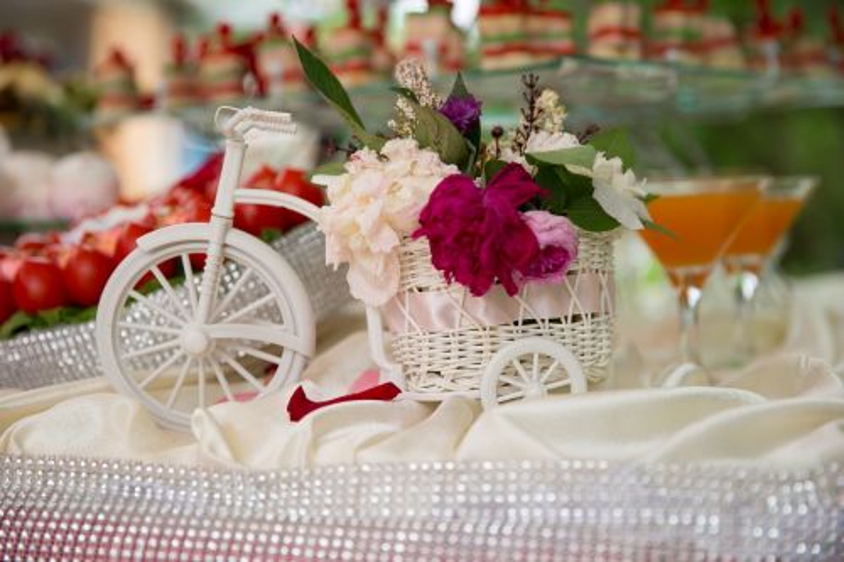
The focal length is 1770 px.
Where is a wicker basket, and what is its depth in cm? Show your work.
Location: (497, 318)
Opposite edges: (390, 335), (613, 301)
Size in the image = sqrt((613 - 390)**2 + (335 - 301)**2) = 226 px
Actual size ~ 12.0 cm
Depth = focal length * actual size / size in the image = 1770 * 12.0 / 226 = 94.0 cm
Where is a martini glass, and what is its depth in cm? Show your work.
Location: (696, 238)
Opposite edges: (682, 363), (708, 178)
Size in the image = sqrt((708 - 682)**2 + (363 - 178)**2) = 187 px
Actual size ~ 13.0 cm
Depth = focal length * actual size / size in the image = 1770 * 13.0 / 187 = 123.0 cm
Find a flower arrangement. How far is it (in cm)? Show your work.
Location: (468, 188)
Opposite edges: (316, 181), (647, 198)
Size in the image = sqrt((647 - 316)**2 + (198 - 181)**2) = 331 px
Actual size ~ 17.2 cm
Depth = focal length * actual size / size in the image = 1770 * 17.2 / 331 = 92.0 cm
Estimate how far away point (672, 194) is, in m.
1.23
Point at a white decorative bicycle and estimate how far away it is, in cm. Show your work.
Location: (248, 308)
Opposite edges: (110, 284), (583, 372)
Size in the image = sqrt((583 - 110)**2 + (372 - 284)**2) = 481 px
Actual size ~ 26.7 cm
Depth = focal length * actual size / size in the image = 1770 * 26.7 / 481 = 98.3 cm
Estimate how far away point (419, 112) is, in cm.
92.6
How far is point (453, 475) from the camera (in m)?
0.85
